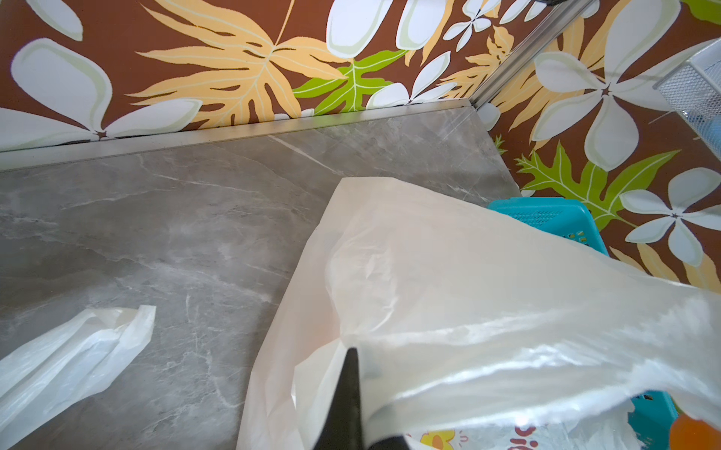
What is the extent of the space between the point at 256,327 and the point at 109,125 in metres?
0.282

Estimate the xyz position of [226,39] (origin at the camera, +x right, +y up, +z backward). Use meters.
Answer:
(-0.140, 0.182, -0.267)

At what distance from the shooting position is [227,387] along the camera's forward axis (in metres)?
0.262

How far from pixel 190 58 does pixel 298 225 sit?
209 mm

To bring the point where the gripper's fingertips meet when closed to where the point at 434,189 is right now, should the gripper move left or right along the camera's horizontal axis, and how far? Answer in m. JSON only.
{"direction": "right", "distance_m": 0.140}

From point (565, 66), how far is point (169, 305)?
748 mm

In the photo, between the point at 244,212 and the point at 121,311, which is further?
the point at 244,212

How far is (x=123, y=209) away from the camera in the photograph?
0.277 meters

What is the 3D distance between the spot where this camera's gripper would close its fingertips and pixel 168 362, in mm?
258

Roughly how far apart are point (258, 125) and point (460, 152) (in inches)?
15.59

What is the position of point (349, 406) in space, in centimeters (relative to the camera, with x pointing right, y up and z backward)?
(-0.3, -4.6, -6.7)

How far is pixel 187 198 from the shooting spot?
304 millimetres

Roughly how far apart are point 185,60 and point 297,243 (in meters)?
0.226

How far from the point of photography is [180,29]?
9.50 inches

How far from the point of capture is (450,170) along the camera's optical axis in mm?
503

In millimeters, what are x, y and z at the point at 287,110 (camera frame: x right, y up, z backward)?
(-113, 168, -401)

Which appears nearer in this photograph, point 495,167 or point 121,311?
point 121,311

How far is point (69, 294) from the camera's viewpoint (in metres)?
0.239

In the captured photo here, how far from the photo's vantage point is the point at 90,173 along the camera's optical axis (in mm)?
275

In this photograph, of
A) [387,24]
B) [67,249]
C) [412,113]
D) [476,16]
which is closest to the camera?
[67,249]

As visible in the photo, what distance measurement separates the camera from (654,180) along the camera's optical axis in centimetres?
43.6

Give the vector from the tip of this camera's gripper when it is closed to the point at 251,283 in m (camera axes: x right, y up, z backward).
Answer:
(-0.129, -0.018, -0.206)

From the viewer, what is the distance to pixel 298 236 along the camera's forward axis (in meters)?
0.342

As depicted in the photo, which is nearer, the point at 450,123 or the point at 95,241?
the point at 95,241

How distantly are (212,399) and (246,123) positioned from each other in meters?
0.339

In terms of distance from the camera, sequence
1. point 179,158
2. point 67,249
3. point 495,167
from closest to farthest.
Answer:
point 67,249, point 179,158, point 495,167

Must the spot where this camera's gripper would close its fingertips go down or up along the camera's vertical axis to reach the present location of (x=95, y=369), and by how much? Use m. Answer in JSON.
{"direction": "down", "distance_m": 0.032}
